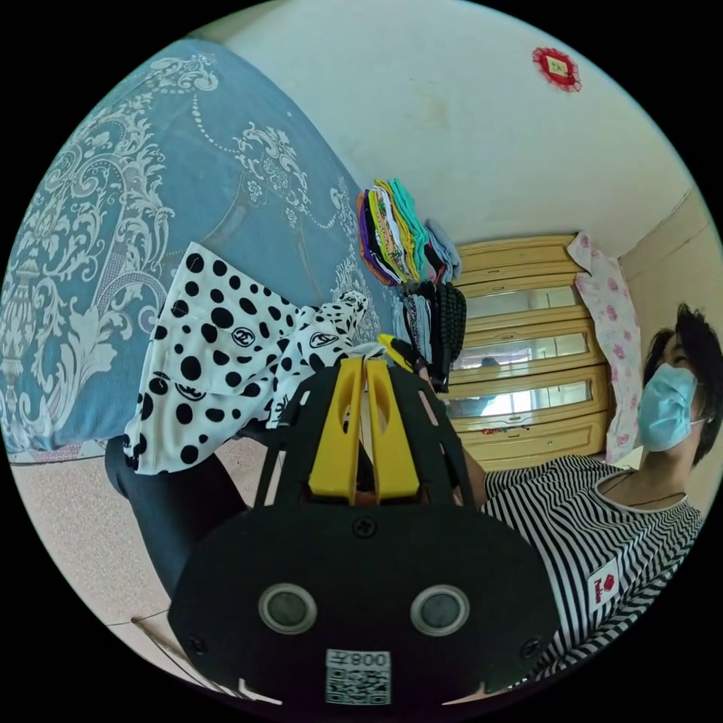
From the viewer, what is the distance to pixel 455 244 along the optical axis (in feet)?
6.961

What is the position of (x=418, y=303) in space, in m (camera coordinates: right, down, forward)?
(0.402, -0.470, 1.461)

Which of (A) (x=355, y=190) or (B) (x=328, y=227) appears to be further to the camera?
(A) (x=355, y=190)

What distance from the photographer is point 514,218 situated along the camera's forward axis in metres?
1.558

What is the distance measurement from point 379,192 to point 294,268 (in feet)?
3.260

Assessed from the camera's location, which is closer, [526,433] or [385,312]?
[385,312]

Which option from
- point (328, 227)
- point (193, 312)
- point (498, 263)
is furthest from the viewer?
point (498, 263)

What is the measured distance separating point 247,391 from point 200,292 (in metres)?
0.206

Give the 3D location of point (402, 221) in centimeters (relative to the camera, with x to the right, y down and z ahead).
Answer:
(22.5, -84.0, 102.0)

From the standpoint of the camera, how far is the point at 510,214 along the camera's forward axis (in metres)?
1.513

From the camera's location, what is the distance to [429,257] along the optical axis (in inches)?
63.30

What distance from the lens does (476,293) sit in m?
2.045

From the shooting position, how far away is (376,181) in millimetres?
1020

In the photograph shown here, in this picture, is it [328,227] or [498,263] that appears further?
[498,263]

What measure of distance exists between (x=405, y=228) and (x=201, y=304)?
1112mm

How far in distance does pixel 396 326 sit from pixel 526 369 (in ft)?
5.304

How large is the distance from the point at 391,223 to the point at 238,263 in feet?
3.293

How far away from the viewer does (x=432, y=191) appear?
1336 mm

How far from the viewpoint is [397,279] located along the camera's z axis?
137.1 cm

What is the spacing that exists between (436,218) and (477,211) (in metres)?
0.429

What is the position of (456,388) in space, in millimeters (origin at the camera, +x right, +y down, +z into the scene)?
(1025, 213, 2171)

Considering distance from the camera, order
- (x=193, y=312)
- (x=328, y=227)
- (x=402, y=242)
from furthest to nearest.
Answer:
(x=402, y=242) > (x=328, y=227) > (x=193, y=312)

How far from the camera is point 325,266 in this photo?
2.490 feet
